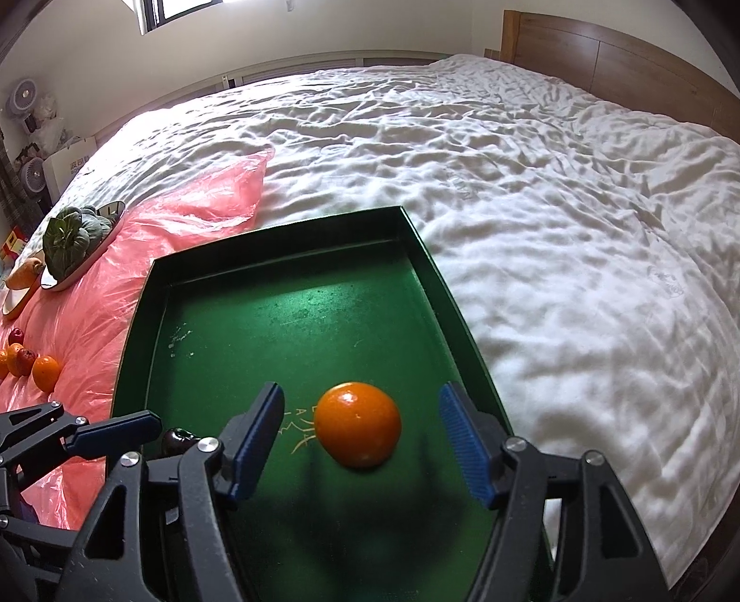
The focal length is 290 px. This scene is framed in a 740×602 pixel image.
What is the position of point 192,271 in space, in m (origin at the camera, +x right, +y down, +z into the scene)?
(-0.154, -0.027, 0.219)

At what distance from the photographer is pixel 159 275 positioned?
20.6 cm

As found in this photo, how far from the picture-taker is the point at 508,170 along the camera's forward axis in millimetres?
333

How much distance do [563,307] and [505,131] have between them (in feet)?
1.373

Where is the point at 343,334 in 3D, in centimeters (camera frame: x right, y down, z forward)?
(-1.7, 2.1, 18.7)

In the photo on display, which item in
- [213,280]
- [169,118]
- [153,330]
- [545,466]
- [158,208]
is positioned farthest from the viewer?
[169,118]

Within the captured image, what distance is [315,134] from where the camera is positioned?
1.349ft

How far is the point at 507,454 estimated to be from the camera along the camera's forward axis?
0.069 metres

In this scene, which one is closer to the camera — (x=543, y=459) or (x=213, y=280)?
(x=543, y=459)

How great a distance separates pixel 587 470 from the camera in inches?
2.25

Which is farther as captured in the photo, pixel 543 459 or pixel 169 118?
pixel 169 118

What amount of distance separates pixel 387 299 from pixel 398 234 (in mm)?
67

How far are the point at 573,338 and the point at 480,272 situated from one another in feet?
0.283

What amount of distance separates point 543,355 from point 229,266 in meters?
0.245

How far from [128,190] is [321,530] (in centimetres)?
56.9

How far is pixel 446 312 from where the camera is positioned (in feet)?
0.569

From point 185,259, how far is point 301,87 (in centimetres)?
84.3

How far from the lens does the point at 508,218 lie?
0.260m

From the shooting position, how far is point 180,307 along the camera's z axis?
20.6 cm

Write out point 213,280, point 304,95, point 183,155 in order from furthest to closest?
point 304,95 → point 183,155 → point 213,280

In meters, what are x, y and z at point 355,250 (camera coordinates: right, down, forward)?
(-0.012, -0.042, 0.239)

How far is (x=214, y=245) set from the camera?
0.212 metres
